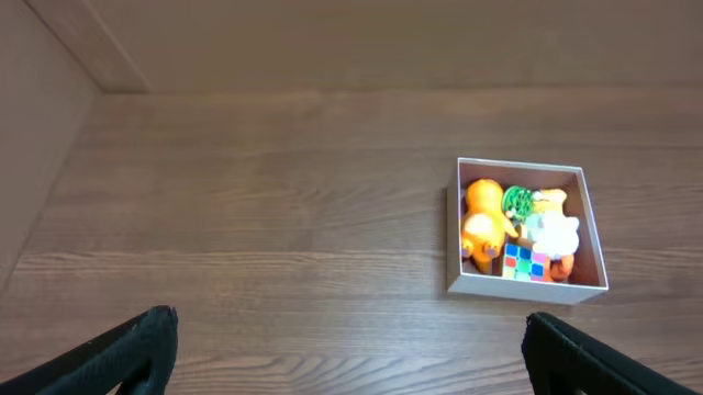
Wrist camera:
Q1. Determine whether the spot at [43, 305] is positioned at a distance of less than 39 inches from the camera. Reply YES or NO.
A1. YES

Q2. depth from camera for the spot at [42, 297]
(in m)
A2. Roughly 0.568 meters.

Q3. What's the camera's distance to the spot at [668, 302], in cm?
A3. Roughly 53.7 centimeters.

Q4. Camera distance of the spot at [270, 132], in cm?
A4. About 72.0 centimeters.

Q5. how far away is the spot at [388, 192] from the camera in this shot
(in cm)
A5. Roughly 64.5 centimeters.

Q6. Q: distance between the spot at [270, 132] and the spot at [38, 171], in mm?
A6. Close to 424 millimeters.

